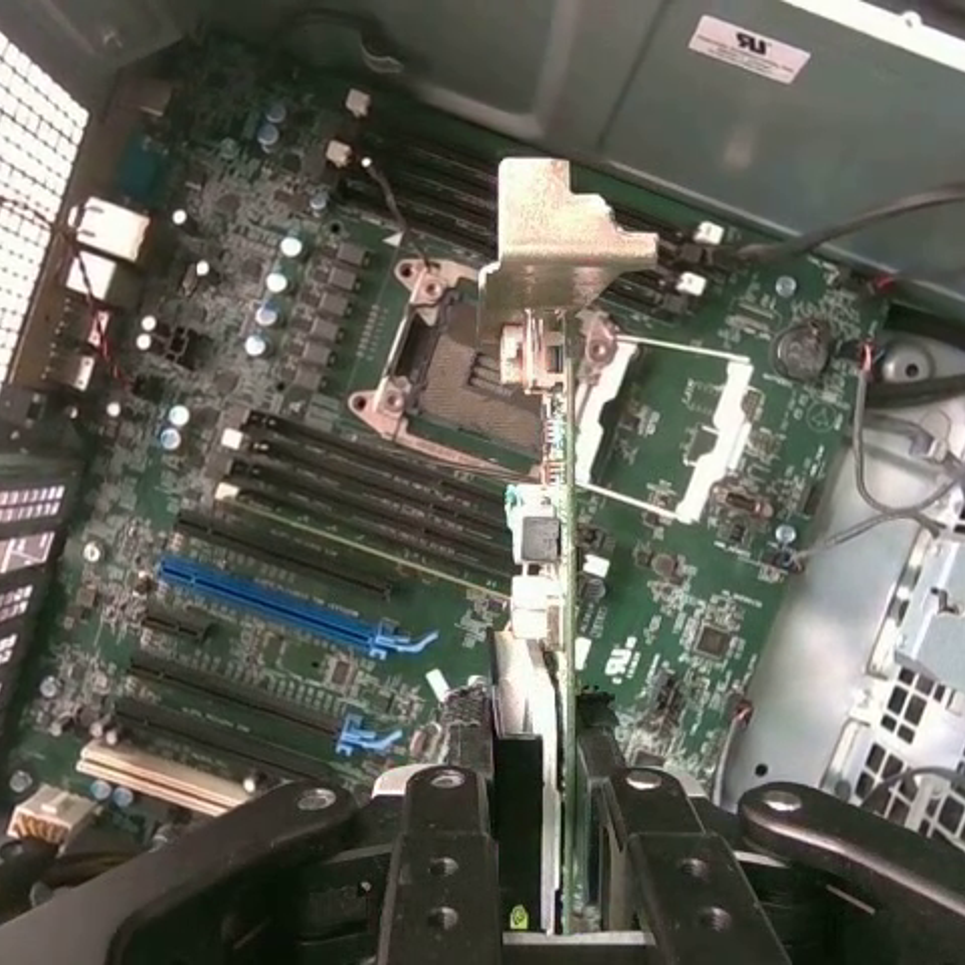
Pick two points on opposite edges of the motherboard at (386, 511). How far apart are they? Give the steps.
Actual size ~ 29.5 cm
Edges: (71, 396), (760, 648)
Apparent size = sqrt((760 - 71)**2 + (648 - 396)**2) = 734 px
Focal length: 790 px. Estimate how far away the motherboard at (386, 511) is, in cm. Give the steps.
Distance = focal length * actual size / apparent size = 790 * 29.5 / 734 = 31.8 cm
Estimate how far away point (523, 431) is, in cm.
31.8
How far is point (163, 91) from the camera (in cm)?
28.8
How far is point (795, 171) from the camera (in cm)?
26.5
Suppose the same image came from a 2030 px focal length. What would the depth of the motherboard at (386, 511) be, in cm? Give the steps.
Distance = focal length * actual size / apparent size = 2030 * 29.5 / 734 = 81.6 cm
